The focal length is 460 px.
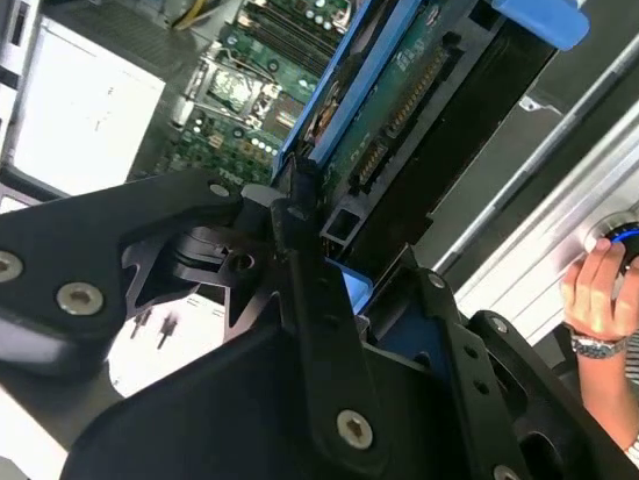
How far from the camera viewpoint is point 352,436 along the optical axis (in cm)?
6.3

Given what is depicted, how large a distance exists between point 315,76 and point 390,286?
1.104ft

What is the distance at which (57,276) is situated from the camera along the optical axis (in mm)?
68

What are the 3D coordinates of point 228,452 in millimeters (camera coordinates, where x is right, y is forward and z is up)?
(-12, 61, -28)

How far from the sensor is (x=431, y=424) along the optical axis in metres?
0.080

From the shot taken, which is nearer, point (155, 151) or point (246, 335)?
point (246, 335)

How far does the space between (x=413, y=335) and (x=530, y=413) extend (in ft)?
0.097

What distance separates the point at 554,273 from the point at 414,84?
538 mm

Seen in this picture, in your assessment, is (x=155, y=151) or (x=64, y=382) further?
(x=155, y=151)

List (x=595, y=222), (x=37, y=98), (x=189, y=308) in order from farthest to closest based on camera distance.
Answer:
(x=189, y=308), (x=595, y=222), (x=37, y=98)

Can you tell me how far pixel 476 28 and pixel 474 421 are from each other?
0.080 m

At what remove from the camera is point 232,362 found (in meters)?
0.074

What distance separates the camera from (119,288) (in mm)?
71

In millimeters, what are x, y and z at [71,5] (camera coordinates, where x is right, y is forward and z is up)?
(-168, 302, 159)

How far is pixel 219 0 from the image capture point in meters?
0.386

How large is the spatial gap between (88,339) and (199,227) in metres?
0.045

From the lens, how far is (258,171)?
0.476 metres

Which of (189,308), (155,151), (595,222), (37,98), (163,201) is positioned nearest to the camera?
(163,201)

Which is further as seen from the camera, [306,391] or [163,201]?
[163,201]

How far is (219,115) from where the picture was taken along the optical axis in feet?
1.456

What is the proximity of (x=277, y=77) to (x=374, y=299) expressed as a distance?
0.344 meters

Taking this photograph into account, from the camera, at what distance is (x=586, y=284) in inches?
20.23

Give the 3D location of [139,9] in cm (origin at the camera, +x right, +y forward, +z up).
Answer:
(-15.5, 38.8, 19.9)
